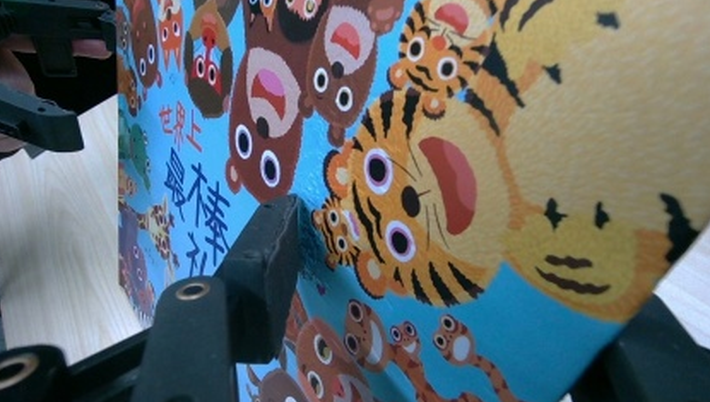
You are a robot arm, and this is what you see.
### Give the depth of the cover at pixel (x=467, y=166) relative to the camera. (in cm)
About 6.2 centimeters

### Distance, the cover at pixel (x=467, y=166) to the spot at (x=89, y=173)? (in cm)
About 45.6 centimeters

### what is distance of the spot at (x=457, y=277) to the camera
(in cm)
About 6.7 centimeters

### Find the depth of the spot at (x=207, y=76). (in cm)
About 13.2 centimeters

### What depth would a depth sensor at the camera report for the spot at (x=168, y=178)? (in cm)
About 18.6 centimeters

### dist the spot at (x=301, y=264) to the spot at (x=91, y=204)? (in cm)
About 36.6 centimeters

